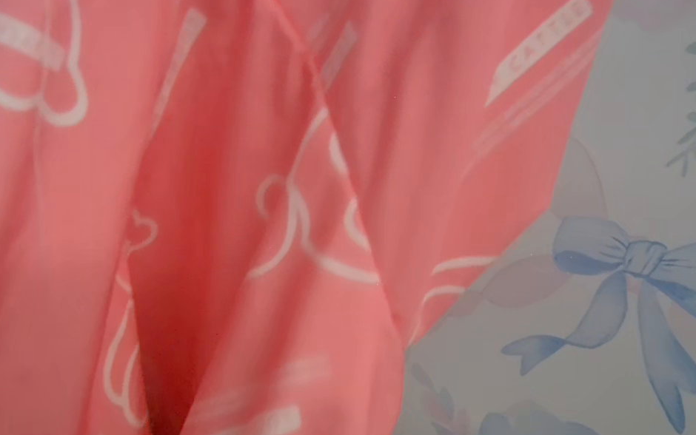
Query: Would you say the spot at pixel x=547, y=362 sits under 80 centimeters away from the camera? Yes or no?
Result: yes
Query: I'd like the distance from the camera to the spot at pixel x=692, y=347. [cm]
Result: 42.4 centimeters
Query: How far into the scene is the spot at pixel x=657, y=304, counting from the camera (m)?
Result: 0.437 meters
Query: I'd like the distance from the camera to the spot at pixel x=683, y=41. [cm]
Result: 42.7 centimeters
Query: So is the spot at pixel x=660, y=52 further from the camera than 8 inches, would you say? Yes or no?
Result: yes
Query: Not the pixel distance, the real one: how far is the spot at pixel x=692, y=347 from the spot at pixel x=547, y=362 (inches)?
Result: 4.5 inches
